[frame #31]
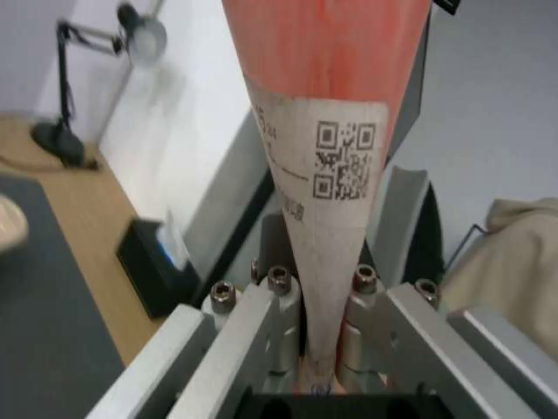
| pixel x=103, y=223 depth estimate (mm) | 833 |
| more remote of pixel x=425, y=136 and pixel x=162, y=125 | pixel x=425, y=136 |
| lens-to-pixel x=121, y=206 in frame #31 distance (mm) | 945 |
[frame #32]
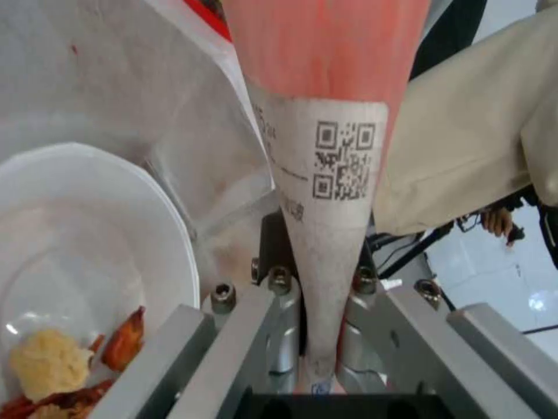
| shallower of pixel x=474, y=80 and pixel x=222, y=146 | pixel x=222, y=146 |
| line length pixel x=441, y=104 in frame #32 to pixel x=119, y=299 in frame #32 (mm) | 802 |
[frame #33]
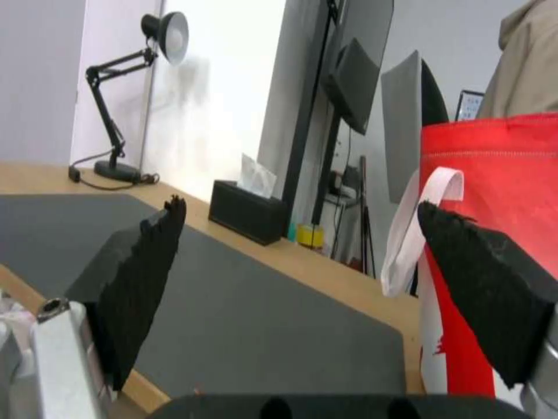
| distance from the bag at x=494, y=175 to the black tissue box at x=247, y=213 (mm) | 641 |
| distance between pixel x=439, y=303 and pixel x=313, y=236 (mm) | 1028 |
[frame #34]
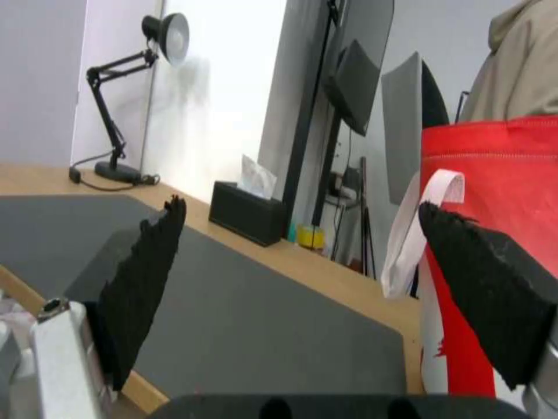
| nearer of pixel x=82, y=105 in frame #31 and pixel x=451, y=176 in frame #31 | pixel x=82, y=105 in frame #31 |
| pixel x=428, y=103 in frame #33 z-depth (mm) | 1608 |
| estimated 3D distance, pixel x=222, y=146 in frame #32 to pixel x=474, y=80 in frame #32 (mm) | 723 |
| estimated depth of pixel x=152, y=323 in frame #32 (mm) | 323 |
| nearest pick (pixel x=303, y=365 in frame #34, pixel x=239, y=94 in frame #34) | pixel x=303, y=365 in frame #34 |
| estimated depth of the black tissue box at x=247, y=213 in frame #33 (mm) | 814 |
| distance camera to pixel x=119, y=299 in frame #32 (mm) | 313 |
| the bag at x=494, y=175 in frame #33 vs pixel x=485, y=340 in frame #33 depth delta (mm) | 141 |
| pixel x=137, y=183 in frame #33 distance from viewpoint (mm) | 1007 |
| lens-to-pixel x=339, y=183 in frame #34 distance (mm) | 2452 |
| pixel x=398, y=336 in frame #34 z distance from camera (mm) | 545 |
